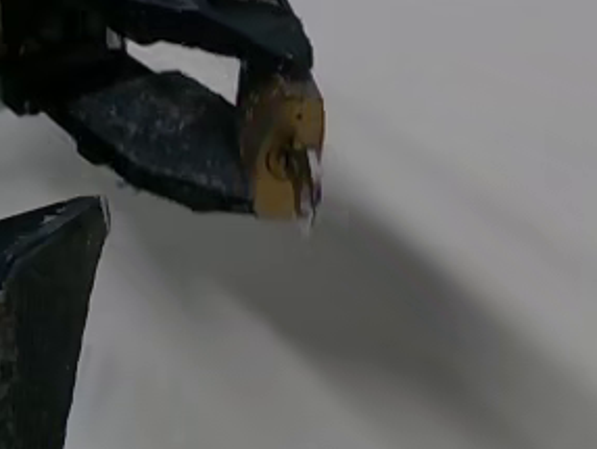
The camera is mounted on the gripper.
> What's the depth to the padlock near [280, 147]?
5.2 in
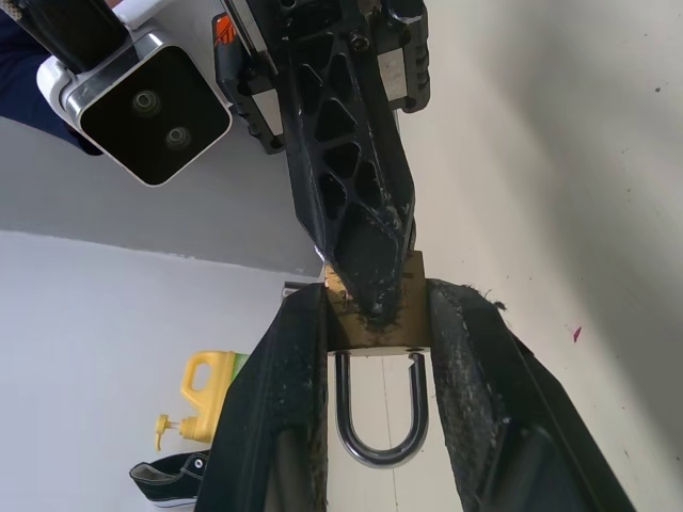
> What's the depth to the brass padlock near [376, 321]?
3.7 in
